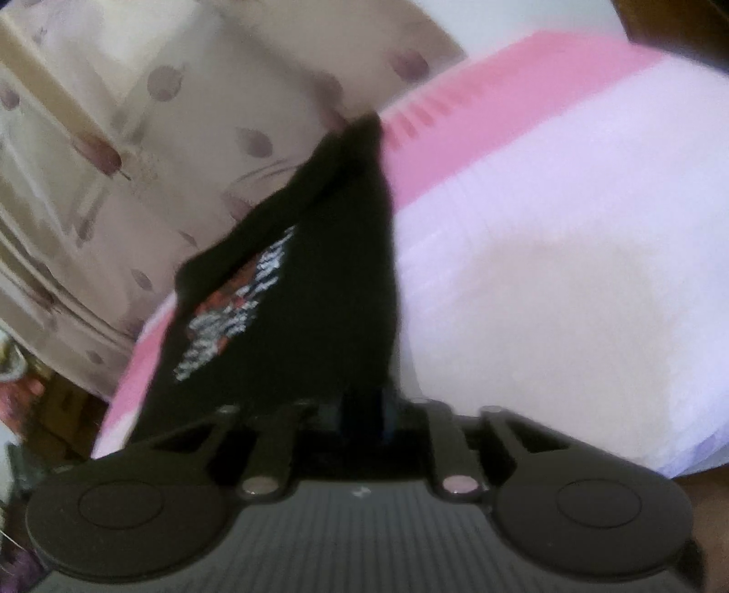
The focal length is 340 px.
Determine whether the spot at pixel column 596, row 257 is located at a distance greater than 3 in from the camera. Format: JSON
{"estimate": true}
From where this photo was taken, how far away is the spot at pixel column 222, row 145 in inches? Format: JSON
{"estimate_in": 22.5}
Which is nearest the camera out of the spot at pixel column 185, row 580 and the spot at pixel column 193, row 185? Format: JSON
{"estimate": "spot at pixel column 185, row 580"}
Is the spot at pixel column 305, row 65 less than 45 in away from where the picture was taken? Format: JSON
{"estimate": true}
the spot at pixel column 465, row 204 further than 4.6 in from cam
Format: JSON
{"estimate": true}
